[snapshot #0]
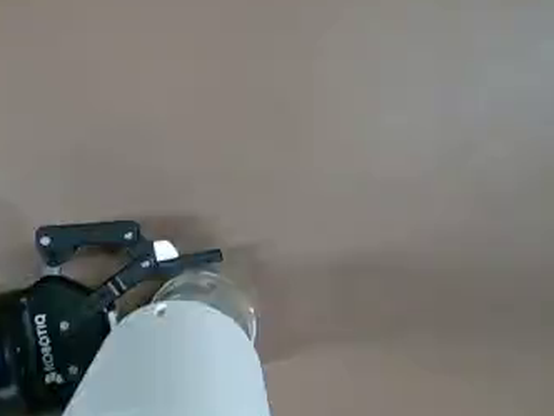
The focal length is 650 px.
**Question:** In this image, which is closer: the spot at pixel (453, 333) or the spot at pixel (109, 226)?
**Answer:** The spot at pixel (109, 226), it seems.

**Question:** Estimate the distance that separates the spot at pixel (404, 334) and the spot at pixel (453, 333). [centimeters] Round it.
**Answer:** That's roughly 3 centimetres.

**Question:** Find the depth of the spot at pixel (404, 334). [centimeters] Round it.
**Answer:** Its depth is about 43 centimetres.

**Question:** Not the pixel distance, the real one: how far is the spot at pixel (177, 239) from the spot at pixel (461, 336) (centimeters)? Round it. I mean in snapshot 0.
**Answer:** I get 19 centimetres.

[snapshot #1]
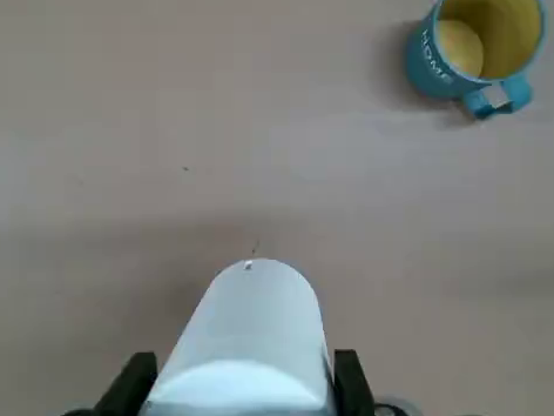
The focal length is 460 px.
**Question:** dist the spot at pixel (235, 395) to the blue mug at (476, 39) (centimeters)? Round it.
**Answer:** About 39 centimetres, straight-line.

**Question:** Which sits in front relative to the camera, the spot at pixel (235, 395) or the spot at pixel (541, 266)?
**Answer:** Closer: the spot at pixel (235, 395)

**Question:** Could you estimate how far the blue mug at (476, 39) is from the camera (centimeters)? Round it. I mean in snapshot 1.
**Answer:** 40 centimetres, roughly.

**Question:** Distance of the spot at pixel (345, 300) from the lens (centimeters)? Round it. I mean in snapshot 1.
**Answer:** I'd estimate 42 centimetres.

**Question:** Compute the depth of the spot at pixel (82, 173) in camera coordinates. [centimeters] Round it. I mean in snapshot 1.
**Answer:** It's roughly 42 centimetres from the lens.

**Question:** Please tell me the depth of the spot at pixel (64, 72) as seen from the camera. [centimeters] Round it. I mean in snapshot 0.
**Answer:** The depth is 42 centimetres.

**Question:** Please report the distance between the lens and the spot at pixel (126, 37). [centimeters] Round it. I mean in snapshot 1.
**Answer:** Roughly 41 centimetres from the viewpoint.

